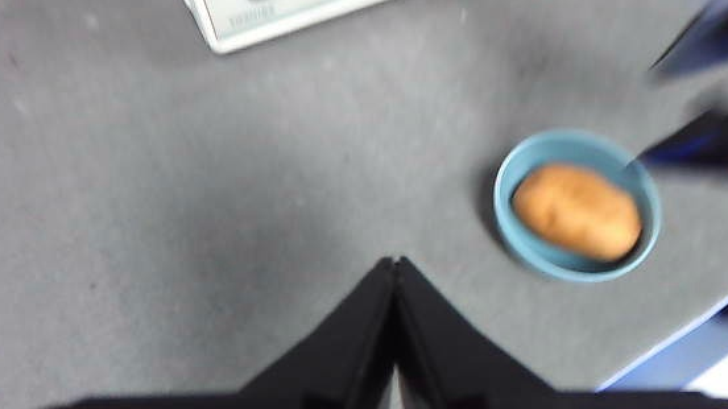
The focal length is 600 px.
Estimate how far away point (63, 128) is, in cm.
52.0
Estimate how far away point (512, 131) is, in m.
0.538
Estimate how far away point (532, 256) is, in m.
0.444
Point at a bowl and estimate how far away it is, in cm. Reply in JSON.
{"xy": [561, 145], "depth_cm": 48.2}
